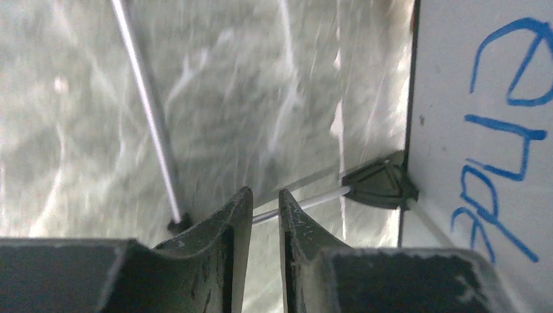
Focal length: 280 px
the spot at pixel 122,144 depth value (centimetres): 12
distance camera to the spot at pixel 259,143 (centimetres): 15
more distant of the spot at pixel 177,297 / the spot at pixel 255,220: spot at pixel 255,220
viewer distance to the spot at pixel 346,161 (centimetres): 18
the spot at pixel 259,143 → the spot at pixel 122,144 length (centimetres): 6
